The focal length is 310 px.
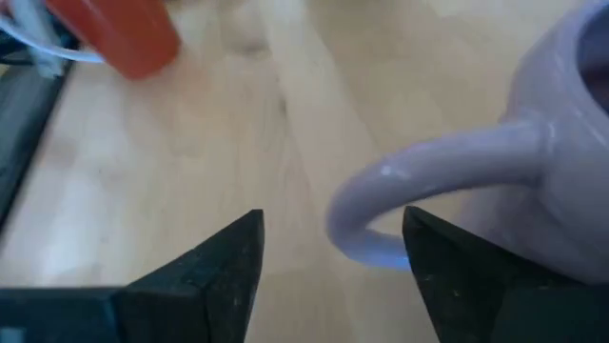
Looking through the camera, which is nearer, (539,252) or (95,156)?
(539,252)

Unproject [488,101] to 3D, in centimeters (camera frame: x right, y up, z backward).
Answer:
(11.7, 4.4, -19.5)

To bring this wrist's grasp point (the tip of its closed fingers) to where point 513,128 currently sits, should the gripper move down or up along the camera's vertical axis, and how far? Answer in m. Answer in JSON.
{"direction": "up", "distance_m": 0.028}

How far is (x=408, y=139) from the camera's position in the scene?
194 mm

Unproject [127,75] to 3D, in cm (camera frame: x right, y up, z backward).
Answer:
(-17.9, 9.6, -30.9)

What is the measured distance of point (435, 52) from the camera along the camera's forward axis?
0.231 m

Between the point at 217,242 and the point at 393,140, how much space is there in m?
0.146

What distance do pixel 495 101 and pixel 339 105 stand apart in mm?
100

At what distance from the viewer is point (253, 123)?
23.6cm

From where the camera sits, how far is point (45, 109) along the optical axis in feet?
1.081

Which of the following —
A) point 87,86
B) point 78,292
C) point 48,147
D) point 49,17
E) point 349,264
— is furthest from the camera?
point 49,17

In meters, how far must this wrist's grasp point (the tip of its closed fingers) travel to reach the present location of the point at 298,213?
0.076

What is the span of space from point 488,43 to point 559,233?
209 mm

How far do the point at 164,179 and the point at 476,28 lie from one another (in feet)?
0.862

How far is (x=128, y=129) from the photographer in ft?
0.892

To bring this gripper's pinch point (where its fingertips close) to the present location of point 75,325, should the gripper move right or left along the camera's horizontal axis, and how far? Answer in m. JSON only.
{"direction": "left", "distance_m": 0.039}

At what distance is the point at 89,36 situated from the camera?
0.270 meters

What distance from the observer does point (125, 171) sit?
24.2 cm

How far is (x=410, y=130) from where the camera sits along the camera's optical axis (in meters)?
0.197

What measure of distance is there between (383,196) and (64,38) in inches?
19.08

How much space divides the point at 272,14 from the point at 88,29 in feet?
0.548

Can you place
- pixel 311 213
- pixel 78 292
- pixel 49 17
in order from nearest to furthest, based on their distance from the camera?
pixel 78 292 < pixel 311 213 < pixel 49 17

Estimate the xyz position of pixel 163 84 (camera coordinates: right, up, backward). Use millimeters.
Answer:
(-137, 84, -298)

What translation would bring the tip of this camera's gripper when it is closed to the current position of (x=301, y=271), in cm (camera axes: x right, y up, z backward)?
(-1.3, -3.4, -5.5)

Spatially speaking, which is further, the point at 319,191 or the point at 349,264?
the point at 319,191

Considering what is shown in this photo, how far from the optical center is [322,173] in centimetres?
19.5
